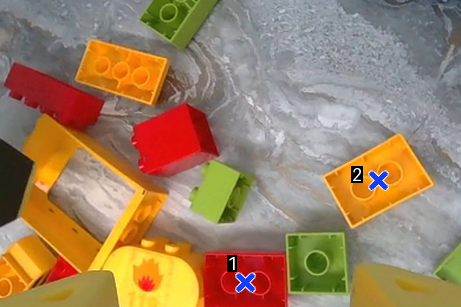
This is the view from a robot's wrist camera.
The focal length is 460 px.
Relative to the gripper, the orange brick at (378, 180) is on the right.
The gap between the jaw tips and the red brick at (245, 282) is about 17.1cm.
